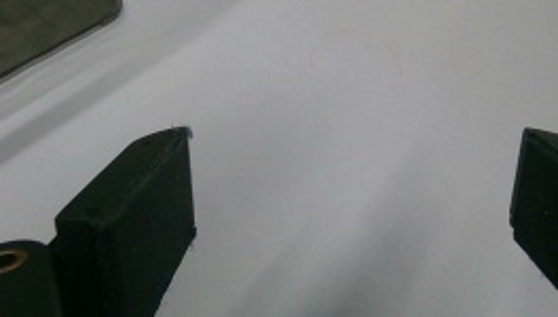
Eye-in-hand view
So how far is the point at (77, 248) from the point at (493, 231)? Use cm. 13 cm.
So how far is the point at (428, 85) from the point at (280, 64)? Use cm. 6 cm.
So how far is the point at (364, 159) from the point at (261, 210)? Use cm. 4 cm.
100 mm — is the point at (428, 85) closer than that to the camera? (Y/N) N.
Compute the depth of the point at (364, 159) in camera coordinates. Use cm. 17 cm.
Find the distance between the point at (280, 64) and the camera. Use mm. 189 mm.
